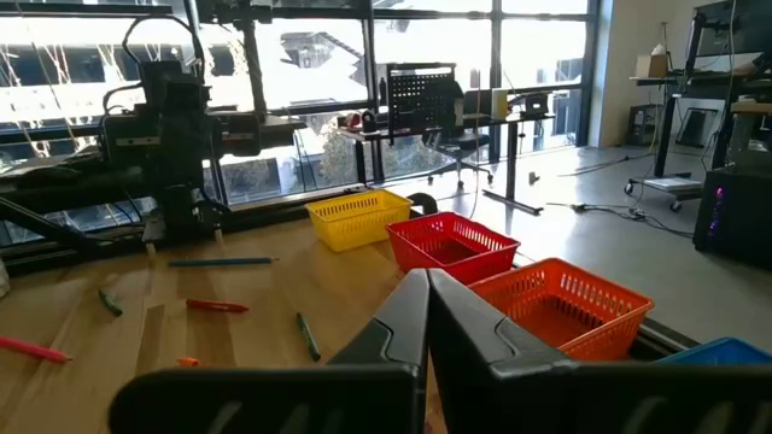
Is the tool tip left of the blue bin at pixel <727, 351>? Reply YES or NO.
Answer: YES
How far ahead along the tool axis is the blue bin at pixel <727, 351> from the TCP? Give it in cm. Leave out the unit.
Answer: 15.3
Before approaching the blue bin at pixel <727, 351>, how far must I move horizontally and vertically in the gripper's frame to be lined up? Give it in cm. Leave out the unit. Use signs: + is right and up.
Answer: [25.2, -14.9]
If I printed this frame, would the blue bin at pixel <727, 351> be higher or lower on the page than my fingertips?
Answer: lower
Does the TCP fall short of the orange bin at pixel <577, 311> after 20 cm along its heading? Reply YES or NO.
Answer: YES
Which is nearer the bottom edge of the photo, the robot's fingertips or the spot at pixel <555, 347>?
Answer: the spot at pixel <555, 347>
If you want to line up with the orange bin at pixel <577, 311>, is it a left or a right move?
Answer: right
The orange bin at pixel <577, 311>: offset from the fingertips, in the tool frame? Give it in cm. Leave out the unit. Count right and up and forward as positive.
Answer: [17.3, -17.0, 23.8]
